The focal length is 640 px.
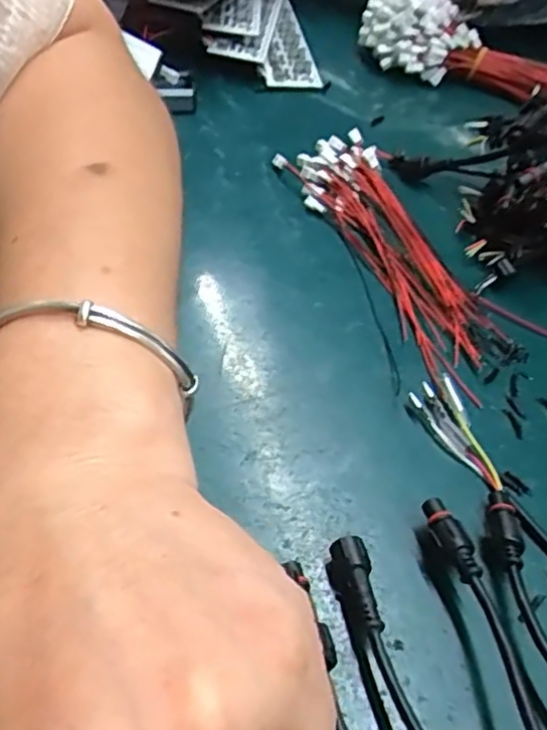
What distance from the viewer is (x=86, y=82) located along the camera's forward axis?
0.812 feet

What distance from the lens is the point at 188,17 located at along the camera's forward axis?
46.4 cm

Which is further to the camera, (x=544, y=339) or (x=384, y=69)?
(x=384, y=69)

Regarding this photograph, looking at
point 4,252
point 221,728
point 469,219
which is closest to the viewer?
point 221,728

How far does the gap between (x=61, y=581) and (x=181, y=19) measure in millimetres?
450

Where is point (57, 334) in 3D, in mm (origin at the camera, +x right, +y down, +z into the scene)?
(-56, -8, 168)

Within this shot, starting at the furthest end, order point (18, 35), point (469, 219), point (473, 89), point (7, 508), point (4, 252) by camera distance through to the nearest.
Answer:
point (473, 89) → point (469, 219) → point (18, 35) → point (4, 252) → point (7, 508)

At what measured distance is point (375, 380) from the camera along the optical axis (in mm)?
295

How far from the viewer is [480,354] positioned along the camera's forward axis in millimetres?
305

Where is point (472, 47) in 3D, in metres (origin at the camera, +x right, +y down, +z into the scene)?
(0.143, -0.228, 0.472)

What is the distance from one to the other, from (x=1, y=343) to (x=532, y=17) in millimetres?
506

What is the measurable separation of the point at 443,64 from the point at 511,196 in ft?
0.649

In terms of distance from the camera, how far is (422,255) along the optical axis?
0.349 meters

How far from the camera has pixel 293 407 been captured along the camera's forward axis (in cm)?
28.9

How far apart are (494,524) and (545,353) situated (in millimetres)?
104

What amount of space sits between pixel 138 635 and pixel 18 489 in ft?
0.168

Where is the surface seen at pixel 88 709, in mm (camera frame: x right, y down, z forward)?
(-28, 53, 97)

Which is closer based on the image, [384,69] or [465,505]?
[465,505]

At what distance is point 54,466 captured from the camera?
0.473ft

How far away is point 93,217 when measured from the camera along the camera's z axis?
19.4 cm

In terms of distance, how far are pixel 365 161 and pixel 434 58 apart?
5.26 inches

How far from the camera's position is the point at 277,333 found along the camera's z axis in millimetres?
314

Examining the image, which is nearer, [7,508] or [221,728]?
[221,728]
